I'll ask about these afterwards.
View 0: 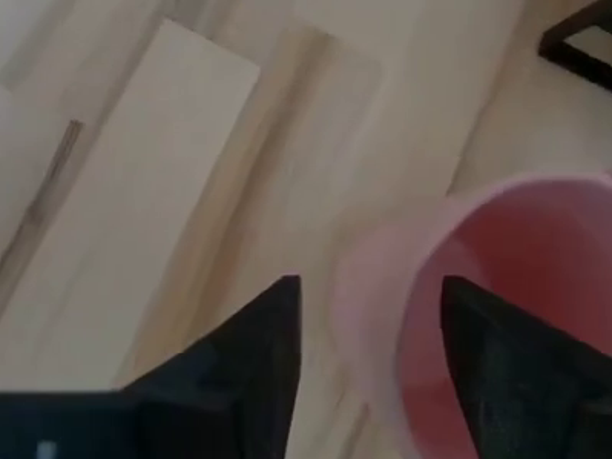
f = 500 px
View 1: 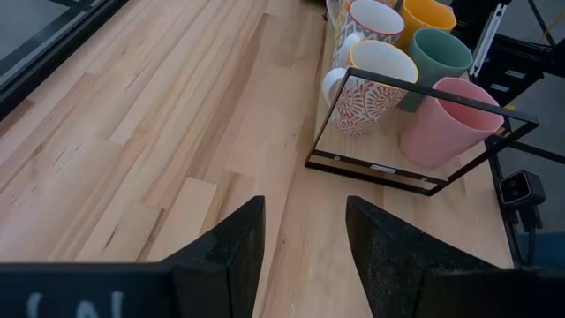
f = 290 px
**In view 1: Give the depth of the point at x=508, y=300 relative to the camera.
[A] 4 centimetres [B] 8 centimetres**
[A] 4 centimetres

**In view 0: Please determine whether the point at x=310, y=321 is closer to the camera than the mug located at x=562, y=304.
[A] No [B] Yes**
[A] No

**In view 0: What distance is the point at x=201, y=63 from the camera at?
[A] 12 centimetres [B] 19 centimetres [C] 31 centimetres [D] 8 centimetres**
[B] 19 centimetres

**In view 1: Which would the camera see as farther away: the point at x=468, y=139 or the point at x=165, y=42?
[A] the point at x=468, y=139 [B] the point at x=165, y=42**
[B] the point at x=165, y=42

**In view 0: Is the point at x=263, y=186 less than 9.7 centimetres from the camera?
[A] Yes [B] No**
[B] No

